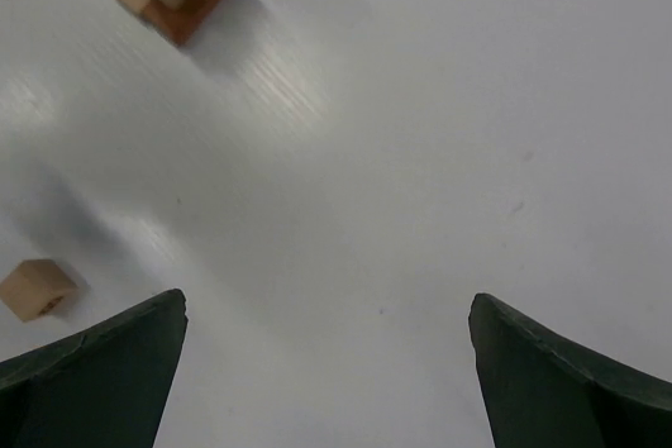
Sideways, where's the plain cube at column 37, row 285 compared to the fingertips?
0.197 metres left

